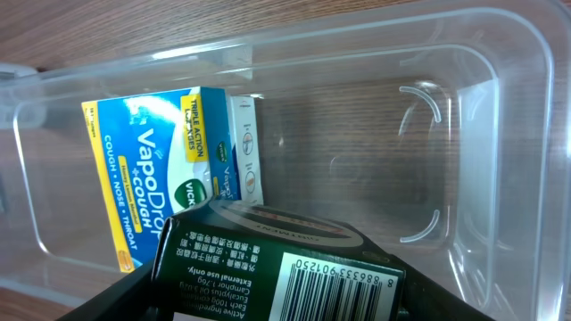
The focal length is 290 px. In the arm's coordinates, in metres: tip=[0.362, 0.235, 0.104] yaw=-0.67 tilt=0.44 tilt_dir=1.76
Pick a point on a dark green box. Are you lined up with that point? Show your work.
Dark green box: pixel (256, 262)
Spot straight below the gripper: (282, 265)
Offset right in the picture ≈ 0.000 m
Offset up in the picture ≈ 0.010 m
Picture right, in the arm's axes = (cos(yaw), sin(yaw)) = (cos(-0.67), sin(-0.67)) = (0.784, -0.621)
Picture up, in the arm's axes = (-sin(yaw), cos(yaw)) = (0.621, 0.784)
Move = offset right · picture right + offset up · picture up = 0.000 · (0.784, -0.621) + 0.010 · (0.621, 0.784) = (0.006, 0.008) m
Goal = tip + move = (0.362, 0.235) + (0.006, 0.008) = (0.368, 0.243) m
Distance to move = √(0.006² + 0.008²) = 0.010 m
Lined up (within 0.02 m)? 0.010 < 0.02, so yes
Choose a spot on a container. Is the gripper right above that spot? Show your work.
Container: pixel (409, 93)
Spot straight below the gripper: (282, 265)
Offset right in the picture ≈ 0.042 m
Offset up in the picture ≈ 0.064 m
Picture right, in the arm's axes = (cos(yaw), sin(yaw)) = (cos(-0.67), sin(-0.67)) = (0.784, -0.621)
Picture up, in the arm's axes = (-sin(yaw), cos(yaw)) = (0.621, 0.784)
Move = offset right · picture right + offset up · picture up = 0.042 · (0.784, -0.621) + 0.064 · (0.621, 0.784) = (0.073, 0.024) m
Goal = tip + move = (0.362, 0.235) + (0.073, 0.024) = (0.435, 0.259) m
Distance to move = √(0.073² + 0.024²) = 0.077 m
Lined up (within 0.02 m)? 0.077 ≥ 0.02, so no
